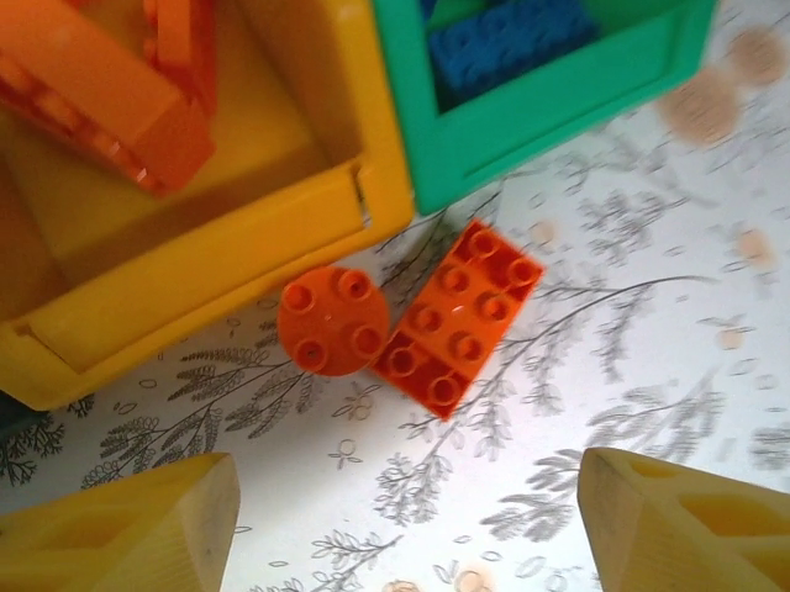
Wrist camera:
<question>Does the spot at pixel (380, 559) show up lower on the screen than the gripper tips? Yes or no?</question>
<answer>Yes.</answer>
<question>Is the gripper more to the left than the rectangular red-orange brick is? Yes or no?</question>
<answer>yes</answer>
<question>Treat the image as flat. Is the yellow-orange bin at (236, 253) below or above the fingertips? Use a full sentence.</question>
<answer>In the image, the yellow-orange bin at (236, 253) is above the fingertips.</answer>
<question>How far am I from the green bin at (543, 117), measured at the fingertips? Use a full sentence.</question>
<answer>The straight-line distance between the gripper tips and the green bin at (543, 117) is 0.117 meters.</answer>
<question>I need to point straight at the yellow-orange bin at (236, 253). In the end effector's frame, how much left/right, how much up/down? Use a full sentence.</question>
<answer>The in-plane displacement from the gripper axis to the yellow-orange bin at (236, 253) amounts to 0.047 meters to the left and 0.025 meters up.</answer>
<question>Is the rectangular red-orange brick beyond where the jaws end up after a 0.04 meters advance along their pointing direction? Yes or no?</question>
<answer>yes</answer>
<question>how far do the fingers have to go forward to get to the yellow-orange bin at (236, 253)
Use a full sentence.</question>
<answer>The approach-axis offset between the TCP and the yellow-orange bin at (236, 253) is 0.054 meters.</answer>
